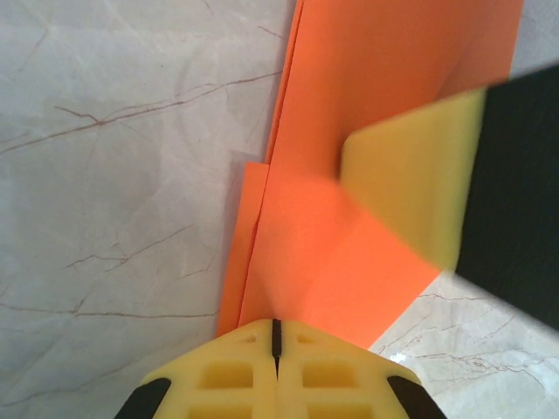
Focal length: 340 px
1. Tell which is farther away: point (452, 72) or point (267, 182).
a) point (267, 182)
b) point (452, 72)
b
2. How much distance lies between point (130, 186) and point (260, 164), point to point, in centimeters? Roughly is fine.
3 cm.
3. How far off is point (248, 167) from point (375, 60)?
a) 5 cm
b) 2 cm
a
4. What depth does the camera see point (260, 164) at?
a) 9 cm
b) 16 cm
a
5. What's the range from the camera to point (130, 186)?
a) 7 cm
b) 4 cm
a
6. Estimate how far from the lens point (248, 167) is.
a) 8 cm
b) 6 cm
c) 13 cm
a
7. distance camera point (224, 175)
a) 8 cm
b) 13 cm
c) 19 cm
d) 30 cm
a
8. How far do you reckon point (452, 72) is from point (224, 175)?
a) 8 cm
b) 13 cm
a
